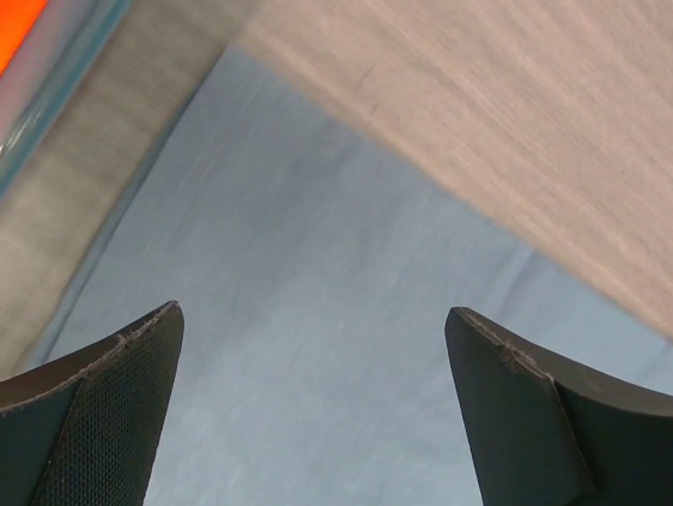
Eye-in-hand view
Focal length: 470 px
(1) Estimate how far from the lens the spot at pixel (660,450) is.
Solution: It's about 5.8 centimetres away.
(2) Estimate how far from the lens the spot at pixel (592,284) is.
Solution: It's about 28.5 centimetres away.
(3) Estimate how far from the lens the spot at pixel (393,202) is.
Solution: It's about 24.0 centimetres away.
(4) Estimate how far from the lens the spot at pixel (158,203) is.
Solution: It's about 20.8 centimetres away.
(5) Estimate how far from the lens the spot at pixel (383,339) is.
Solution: It's about 25.2 centimetres away.
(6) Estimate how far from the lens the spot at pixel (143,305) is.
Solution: It's about 21.4 centimetres away.
